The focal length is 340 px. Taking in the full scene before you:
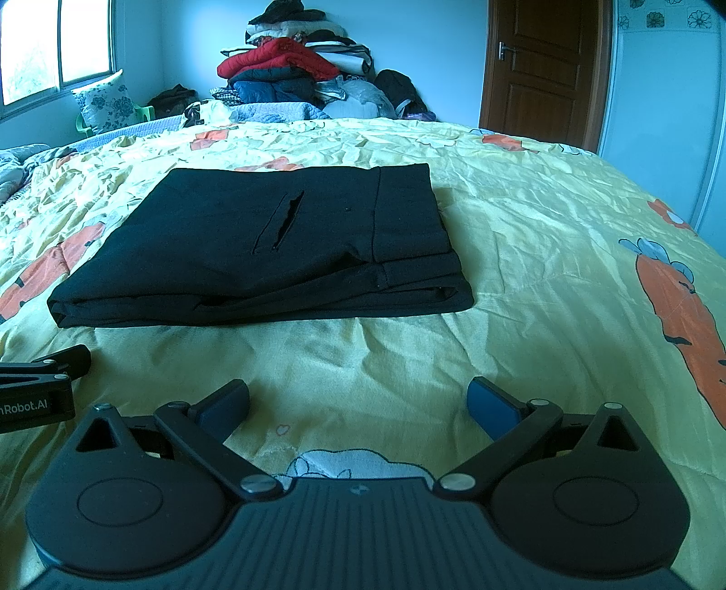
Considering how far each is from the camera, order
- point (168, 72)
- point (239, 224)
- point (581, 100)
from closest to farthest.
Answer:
point (239, 224)
point (581, 100)
point (168, 72)

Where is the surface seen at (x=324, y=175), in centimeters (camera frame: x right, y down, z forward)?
(-2.9, -10.6, 26.3)

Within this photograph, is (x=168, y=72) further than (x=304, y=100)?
Yes

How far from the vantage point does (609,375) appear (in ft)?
0.461

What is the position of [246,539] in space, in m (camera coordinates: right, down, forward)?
(-0.018, 0.036, 0.041)

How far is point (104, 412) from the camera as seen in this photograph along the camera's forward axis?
0.070 metres

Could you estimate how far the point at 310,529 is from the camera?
45 millimetres

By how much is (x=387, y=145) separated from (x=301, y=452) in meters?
0.451

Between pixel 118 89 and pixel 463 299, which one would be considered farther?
pixel 118 89

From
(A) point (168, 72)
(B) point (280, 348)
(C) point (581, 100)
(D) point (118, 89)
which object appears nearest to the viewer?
(B) point (280, 348)

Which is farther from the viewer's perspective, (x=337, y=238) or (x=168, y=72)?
(x=168, y=72)

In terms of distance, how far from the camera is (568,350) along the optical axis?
15.6 cm

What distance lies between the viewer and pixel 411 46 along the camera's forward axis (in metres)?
1.775

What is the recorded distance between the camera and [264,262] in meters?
0.180

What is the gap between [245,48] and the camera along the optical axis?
5.155ft

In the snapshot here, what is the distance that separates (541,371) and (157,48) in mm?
3243

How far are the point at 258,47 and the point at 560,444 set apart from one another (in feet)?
6.543

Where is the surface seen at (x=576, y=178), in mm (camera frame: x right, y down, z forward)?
(306, -180, 385)

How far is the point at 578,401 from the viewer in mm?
131

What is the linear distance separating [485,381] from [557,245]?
0.567 ft

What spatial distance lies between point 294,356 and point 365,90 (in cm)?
199.3

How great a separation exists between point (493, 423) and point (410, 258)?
9.8cm

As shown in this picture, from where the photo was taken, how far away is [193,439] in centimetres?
6.7
